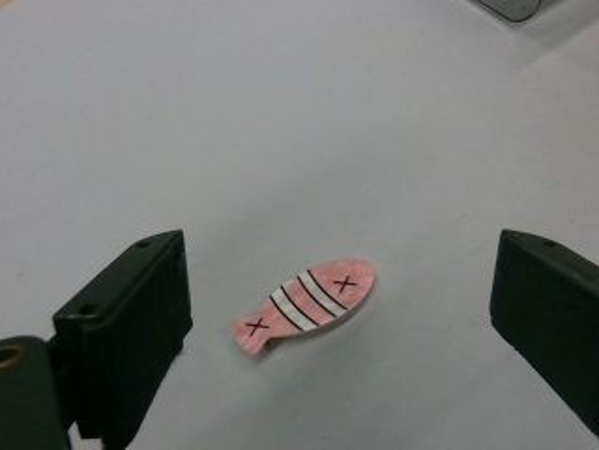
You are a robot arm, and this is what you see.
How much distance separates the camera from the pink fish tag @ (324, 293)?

Around 15.6 cm.

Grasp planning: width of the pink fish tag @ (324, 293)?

Around 2.1 cm.

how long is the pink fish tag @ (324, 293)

Around 5.8 cm.

